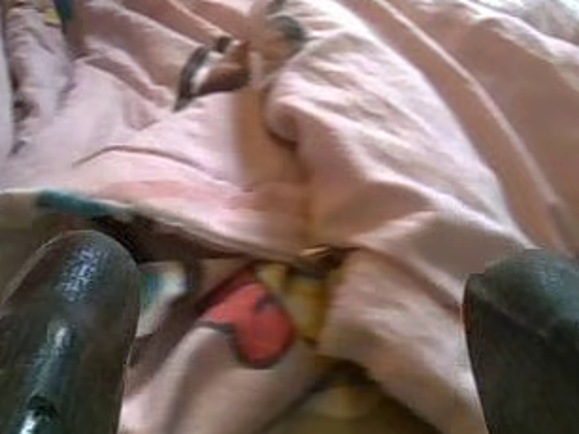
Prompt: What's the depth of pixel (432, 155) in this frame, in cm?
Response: 31.8

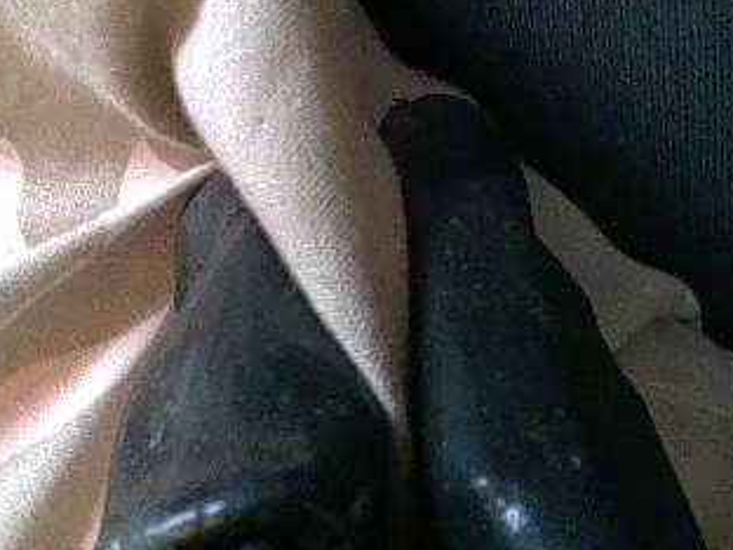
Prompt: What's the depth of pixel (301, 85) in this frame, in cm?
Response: 6.6

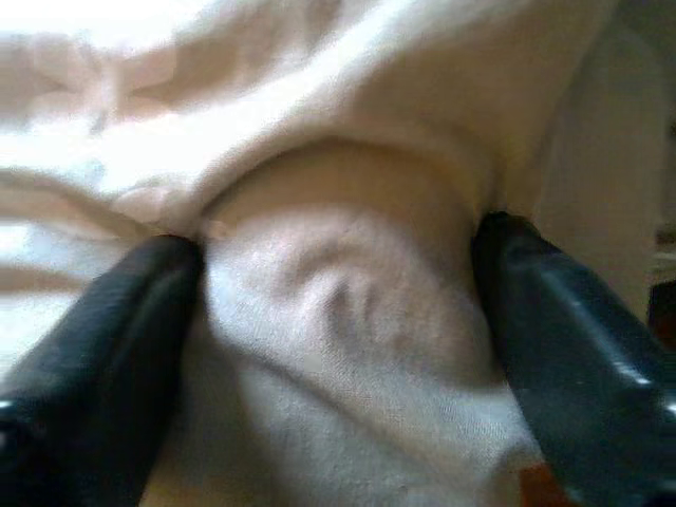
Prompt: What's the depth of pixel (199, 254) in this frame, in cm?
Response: 8.6

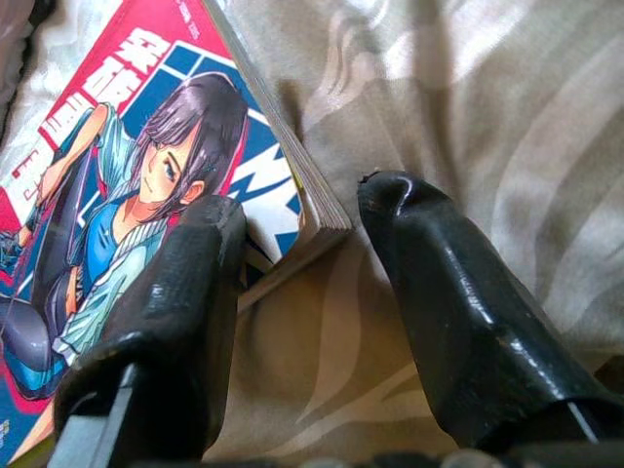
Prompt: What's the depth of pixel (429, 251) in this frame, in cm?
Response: 7.9

